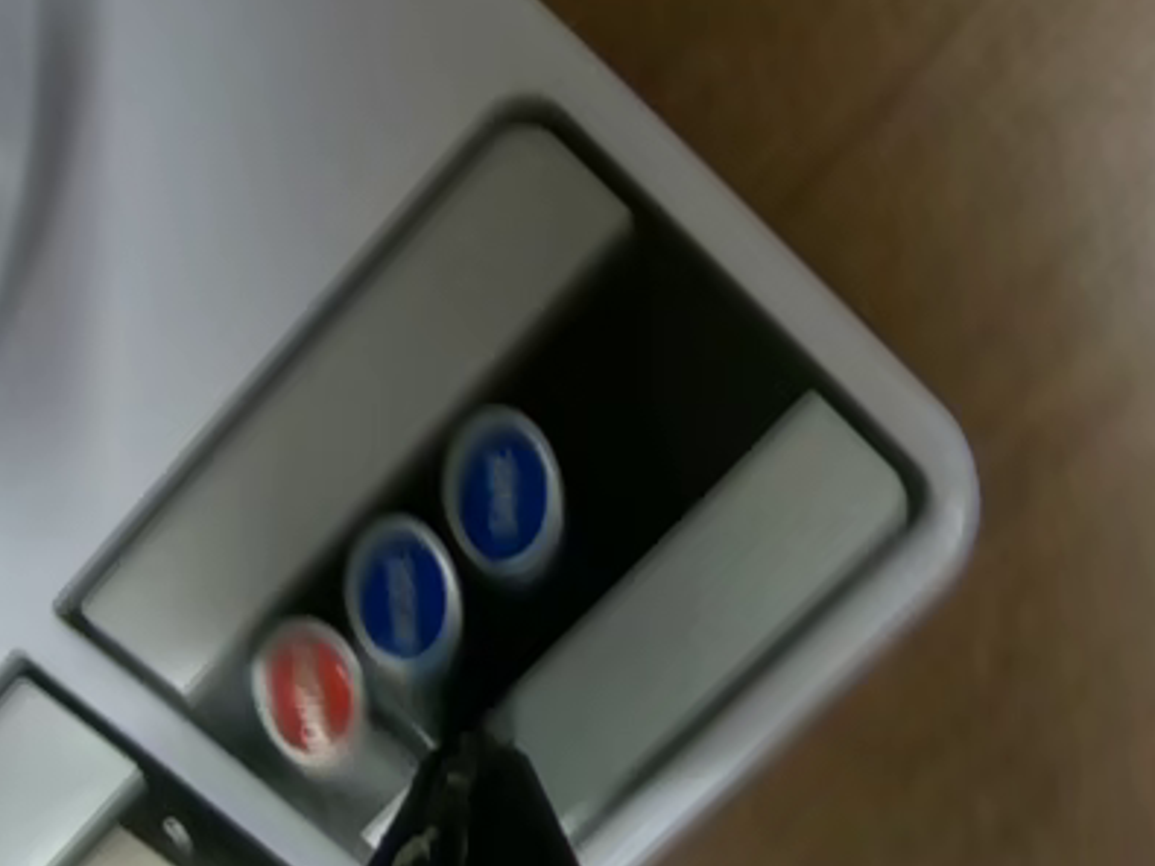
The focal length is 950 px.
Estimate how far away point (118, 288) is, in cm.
8.9
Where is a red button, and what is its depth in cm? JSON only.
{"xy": [311, 697], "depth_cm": 9.6}
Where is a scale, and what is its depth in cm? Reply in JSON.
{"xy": [144, 288], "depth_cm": 8.9}
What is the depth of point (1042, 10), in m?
0.099
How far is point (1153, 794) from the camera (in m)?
0.106
